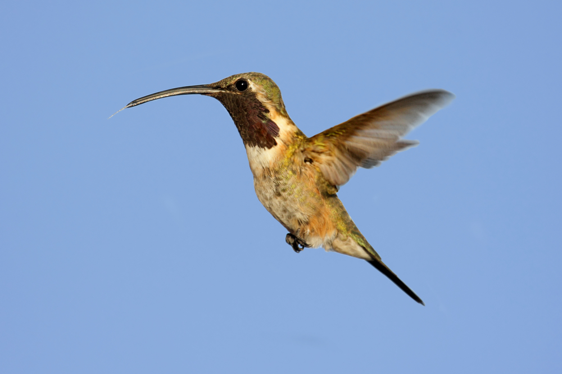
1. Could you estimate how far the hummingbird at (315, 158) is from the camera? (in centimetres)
Roughly 17.4 cm from the viewpoint.
